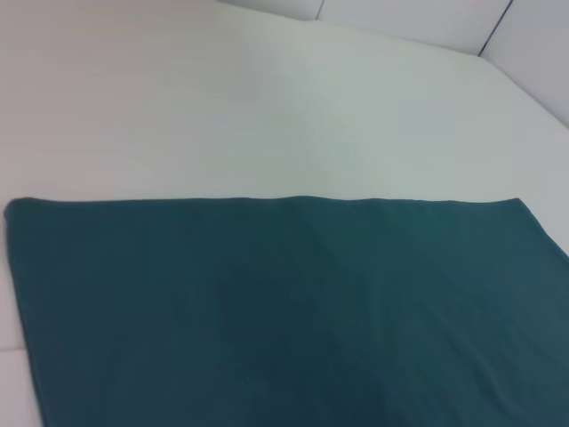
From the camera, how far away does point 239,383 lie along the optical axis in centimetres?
31.9

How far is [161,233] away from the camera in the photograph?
39.1cm

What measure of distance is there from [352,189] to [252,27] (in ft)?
1.175

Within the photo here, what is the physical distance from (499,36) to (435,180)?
22.08 inches

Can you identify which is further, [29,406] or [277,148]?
[277,148]

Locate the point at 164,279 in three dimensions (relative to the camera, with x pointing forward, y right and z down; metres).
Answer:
(0.359, -0.076, 0.042)

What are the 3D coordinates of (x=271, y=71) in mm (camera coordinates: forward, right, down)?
(676, -9, -181)

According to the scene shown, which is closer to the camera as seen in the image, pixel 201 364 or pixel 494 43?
pixel 201 364

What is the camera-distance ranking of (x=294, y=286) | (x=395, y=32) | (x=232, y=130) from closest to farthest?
(x=294, y=286), (x=232, y=130), (x=395, y=32)

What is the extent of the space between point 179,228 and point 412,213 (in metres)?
0.243

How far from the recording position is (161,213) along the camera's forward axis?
1.338 feet

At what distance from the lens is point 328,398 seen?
33.2 centimetres

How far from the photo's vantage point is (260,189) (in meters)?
0.477

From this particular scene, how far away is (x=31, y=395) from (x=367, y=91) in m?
0.582

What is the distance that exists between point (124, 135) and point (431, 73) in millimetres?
583

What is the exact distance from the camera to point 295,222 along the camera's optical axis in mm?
455

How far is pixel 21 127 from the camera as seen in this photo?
430mm

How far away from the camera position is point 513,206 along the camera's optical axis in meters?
0.619

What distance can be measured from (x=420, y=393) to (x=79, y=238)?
0.247m

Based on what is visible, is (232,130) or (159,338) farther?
(232,130)

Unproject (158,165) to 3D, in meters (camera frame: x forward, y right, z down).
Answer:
(0.453, -0.100, -0.043)

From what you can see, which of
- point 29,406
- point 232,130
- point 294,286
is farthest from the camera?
point 232,130

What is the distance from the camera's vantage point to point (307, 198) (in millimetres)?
489
